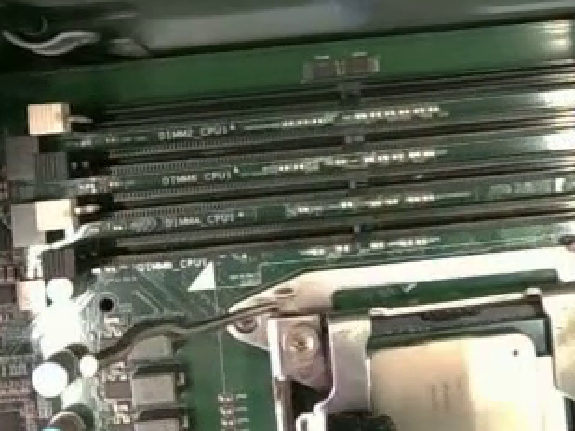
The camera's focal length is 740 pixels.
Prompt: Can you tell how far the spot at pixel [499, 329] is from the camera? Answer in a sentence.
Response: From where the picture was taken, the spot at pixel [499, 329] is about 16.7 cm away.

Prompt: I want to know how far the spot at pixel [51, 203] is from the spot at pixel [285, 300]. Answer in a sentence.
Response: The distance of the spot at pixel [51, 203] from the spot at pixel [285, 300] is about 5.6 cm.

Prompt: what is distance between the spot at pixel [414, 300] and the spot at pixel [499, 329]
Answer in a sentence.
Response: In the real scene, the spot at pixel [414, 300] and the spot at pixel [499, 329] are separated by 2.0 cm, point to point.

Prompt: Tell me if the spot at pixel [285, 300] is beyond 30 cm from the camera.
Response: No.

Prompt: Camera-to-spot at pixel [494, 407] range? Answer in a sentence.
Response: The spot at pixel [494, 407] sits 16.7 cm from the camera.

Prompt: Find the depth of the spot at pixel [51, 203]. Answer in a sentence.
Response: The depth of the spot at pixel [51, 203] is 15.5 cm.

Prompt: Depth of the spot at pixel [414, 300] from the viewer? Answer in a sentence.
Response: In camera coordinates, the spot at pixel [414, 300] has a depth of 17.2 cm.

